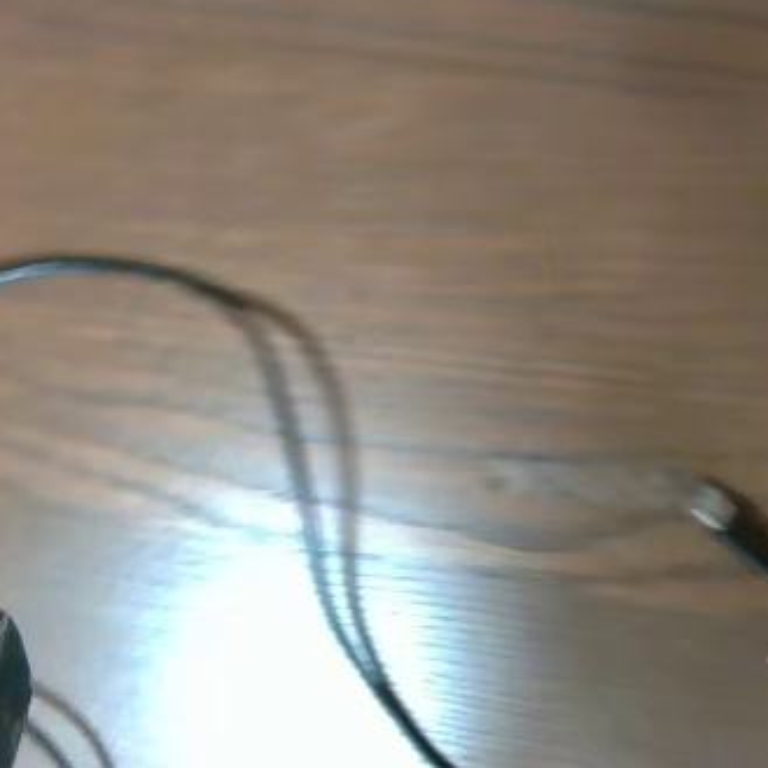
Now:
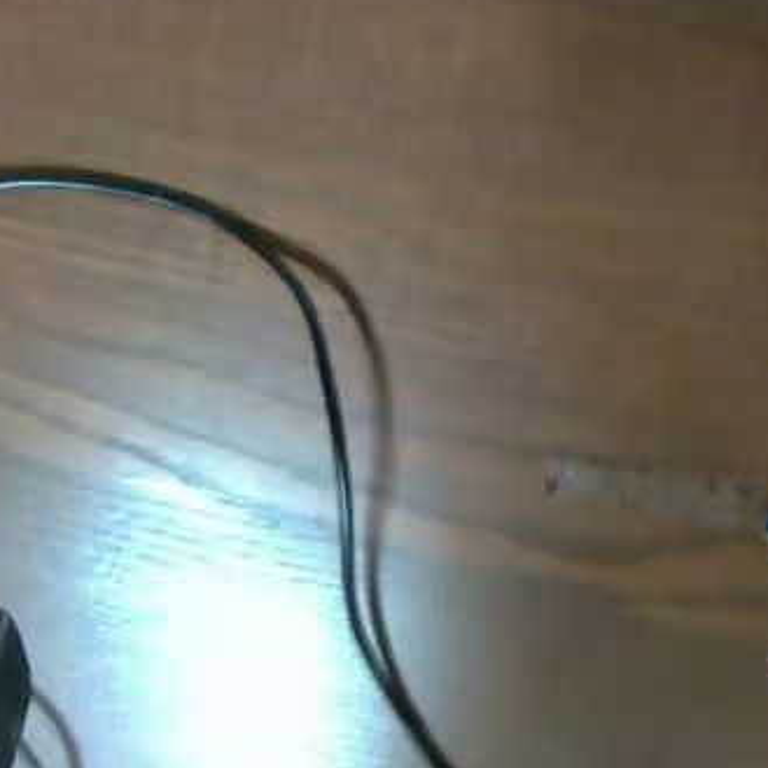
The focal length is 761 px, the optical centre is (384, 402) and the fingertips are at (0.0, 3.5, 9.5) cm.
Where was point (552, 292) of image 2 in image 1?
[472, 315]
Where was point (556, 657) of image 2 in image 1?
[523, 641]
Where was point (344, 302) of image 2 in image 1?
[298, 341]
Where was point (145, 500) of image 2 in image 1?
[151, 530]
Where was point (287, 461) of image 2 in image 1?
[267, 485]
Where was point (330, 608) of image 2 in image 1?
[319, 612]
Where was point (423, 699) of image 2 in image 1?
[408, 690]
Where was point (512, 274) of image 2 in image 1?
[438, 304]
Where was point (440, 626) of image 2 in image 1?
[415, 621]
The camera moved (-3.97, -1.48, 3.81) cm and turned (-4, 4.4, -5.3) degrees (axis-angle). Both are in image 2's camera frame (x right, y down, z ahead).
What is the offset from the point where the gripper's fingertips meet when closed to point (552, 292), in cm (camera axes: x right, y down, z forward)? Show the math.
In image 1: (472, 315)
Lens distortion: small
Corrected for the turn = (472, 315) rotated by (4, -4.4, 5.3) degrees = (424, 267)
Disparity in x = 424 - 552 = -128 px
Pixels from centre = 424 - 384 = 40 px
Depth = (focal length · move right - pixels from centre · move ahead) / disparity = (761 · (-3.97) - 40 · 3.81) / (-128) = (-3021.17 - 152.4) / (-128) = -3173.57 / (-128) = 24.8 cm
Right of the camera = (x - centre x) · depth / focal length = (552 - 384) · 24.8 / 761 = 5.5 cm
Down from the camera = (y - centre y) · depth / focal length = (292 - 402) · 24.8 / 761 = -3.6 cm
From the fingertips = (right, down, depth) - fingertips = (5.5, -3.6, 24.8) - (0.0, 3.5, 9.5) = (5.5, -7.1, 15.3) cm
If I closed now, would that point be between the fingertips? no
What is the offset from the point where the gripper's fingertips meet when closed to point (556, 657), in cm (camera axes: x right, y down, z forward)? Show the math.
In image 1: (523, 641)
Lens distortion: small
Corrected for the turn = (523, 641) rotated by (4, -4.4, 5.3) degrees = (442, 591)
Disparity in x = 442 - 556 = -114 px
Pixels from centre = 442 - 384 = 58 px
Depth = (focal length · move right - pixels from centre · move ahead) / disparity = (761 · (-3.97) - 58 · 3.81) / (-114) = (-3021.17 - 220.98) / (-114) = -3242.15 / (-114) = 28.4 cm
Right of the camera = (x - centre x) · depth / focal length = (556 - 384) · 28.4 / 761 = 6.4 cm
Down from the camera = (y - centre y) · depth / focal length = (657 - 402) · 28.4 / 761 = 9.5 cm
From the fingertips = (right, down, depth) - fingertips = (6.4, 9.5, 28.4) - (0.0, 3.5, 9.5) = (6.4, 6.0, 18.9) cm
If I closed now, would that point be between the fingertips? no
